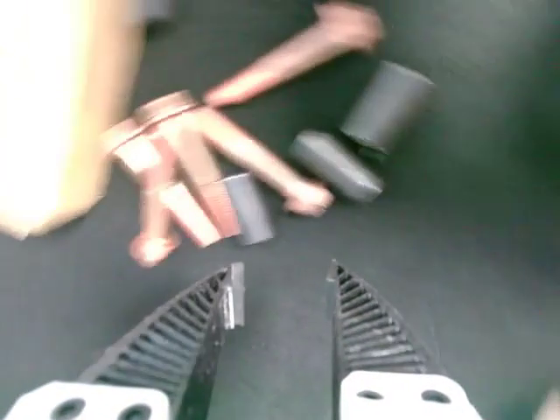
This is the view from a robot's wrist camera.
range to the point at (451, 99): 17.0 centimeters.
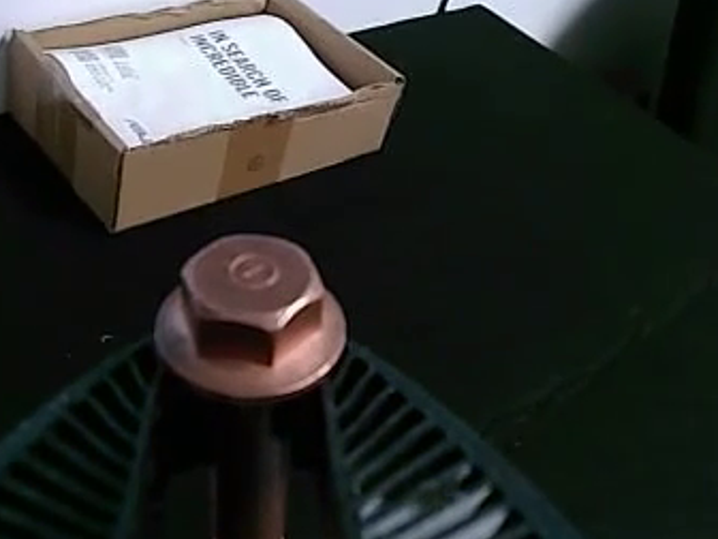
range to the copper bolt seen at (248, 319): 10.6 centimeters.
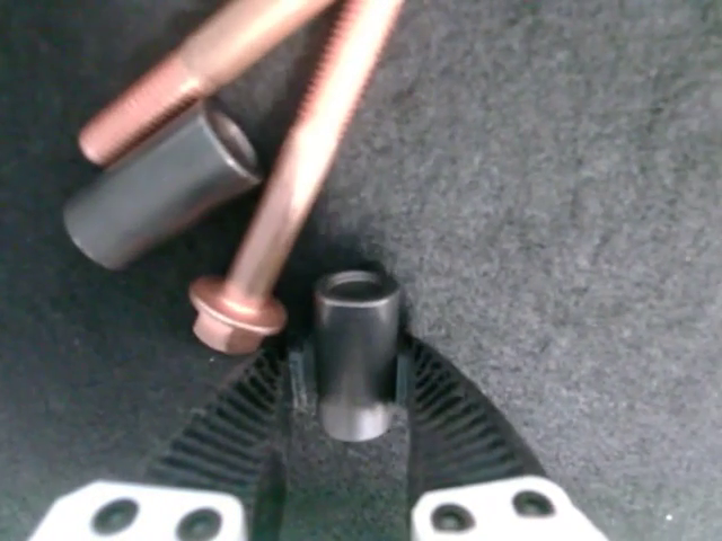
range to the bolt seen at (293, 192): 10.7 centimeters.
